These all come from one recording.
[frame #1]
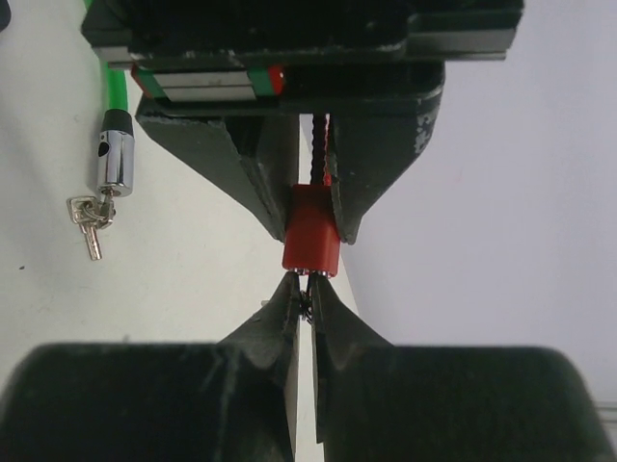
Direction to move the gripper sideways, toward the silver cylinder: left.
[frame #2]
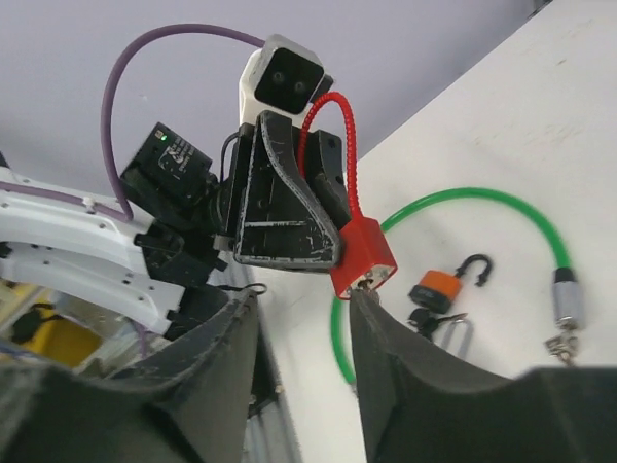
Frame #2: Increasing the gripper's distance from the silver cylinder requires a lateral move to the left.
